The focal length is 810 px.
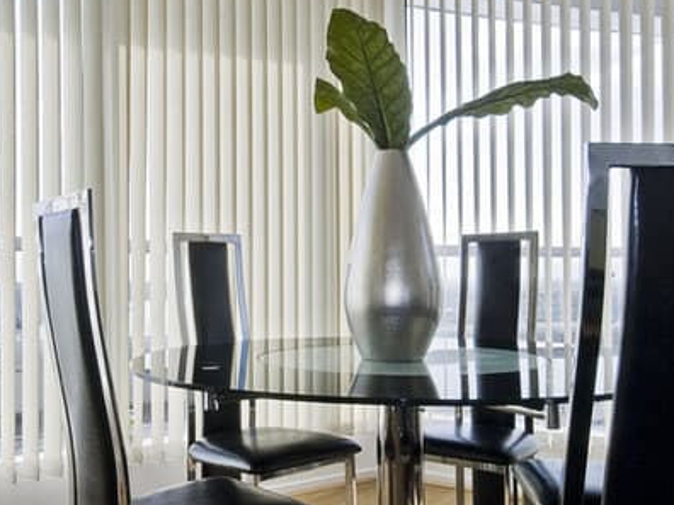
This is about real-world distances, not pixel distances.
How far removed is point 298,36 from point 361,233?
2075 millimetres

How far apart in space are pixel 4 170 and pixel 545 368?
194 cm

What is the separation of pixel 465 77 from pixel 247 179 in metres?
1.17

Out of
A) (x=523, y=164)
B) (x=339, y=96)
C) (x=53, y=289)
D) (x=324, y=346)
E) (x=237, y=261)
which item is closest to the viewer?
(x=53, y=289)

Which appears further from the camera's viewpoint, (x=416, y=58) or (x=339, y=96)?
(x=416, y=58)

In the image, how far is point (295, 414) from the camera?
362 centimetres

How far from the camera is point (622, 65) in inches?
138

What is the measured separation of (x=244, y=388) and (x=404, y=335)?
0.59 m

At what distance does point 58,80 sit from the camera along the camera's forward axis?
2938 millimetres

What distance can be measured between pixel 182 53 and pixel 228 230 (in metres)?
0.75

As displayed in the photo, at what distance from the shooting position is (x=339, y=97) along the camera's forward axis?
203 centimetres

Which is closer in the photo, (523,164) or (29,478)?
(29,478)

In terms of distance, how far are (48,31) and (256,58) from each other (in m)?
0.97

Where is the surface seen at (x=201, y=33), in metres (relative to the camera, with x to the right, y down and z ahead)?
(-0.57, -0.91, 3.42)

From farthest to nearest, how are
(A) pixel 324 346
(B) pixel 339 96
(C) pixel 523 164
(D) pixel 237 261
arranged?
(C) pixel 523 164 > (D) pixel 237 261 > (A) pixel 324 346 > (B) pixel 339 96

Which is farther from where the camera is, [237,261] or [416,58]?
[416,58]

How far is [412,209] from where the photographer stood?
1.95 meters

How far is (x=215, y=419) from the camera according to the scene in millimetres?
2473

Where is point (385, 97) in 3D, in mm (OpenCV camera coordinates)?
(107, -359, 1945)

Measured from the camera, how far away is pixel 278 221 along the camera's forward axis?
3.66 m

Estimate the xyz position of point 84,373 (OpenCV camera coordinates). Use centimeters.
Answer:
(-44, 21, 136)

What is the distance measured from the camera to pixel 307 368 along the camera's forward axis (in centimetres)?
182

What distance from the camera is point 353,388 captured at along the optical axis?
149cm
